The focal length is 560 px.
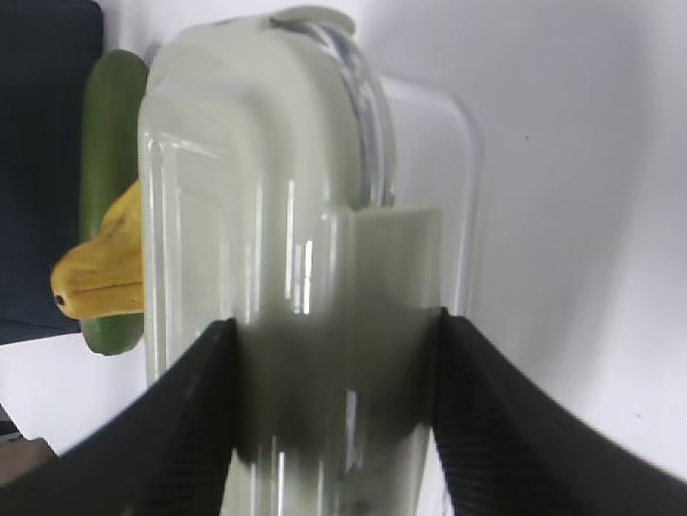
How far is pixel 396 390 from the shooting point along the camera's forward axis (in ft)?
0.327

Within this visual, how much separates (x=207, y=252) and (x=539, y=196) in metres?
0.102

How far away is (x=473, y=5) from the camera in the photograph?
0.589ft

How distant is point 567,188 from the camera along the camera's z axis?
0.162 metres

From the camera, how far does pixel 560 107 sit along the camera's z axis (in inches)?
6.36

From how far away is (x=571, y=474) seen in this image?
67 millimetres

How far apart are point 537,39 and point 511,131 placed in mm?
27

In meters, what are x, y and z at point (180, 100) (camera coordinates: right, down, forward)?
(-0.034, -0.033, 0.116)

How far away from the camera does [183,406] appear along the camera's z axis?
0.274 ft

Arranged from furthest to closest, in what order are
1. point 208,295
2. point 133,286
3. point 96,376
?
point 96,376 → point 133,286 → point 208,295

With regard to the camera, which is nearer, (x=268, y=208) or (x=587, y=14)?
(x=268, y=208)

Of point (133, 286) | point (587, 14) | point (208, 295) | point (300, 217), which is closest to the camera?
point (300, 217)

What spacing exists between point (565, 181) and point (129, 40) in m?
0.299

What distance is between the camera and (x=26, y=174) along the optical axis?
33.2 cm

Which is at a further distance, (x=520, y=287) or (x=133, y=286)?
(x=133, y=286)

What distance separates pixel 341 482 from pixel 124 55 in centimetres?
29.4

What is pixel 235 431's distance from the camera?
10.9cm

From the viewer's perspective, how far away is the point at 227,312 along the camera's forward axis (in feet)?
0.369

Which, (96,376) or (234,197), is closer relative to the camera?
(234,197)

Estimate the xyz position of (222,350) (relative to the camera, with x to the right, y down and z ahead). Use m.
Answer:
(-0.022, 0.016, 0.101)

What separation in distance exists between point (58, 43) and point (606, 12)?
0.321 meters

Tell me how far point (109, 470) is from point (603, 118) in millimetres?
145

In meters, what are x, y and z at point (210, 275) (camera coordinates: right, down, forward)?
(-0.028, 0.004, 0.118)
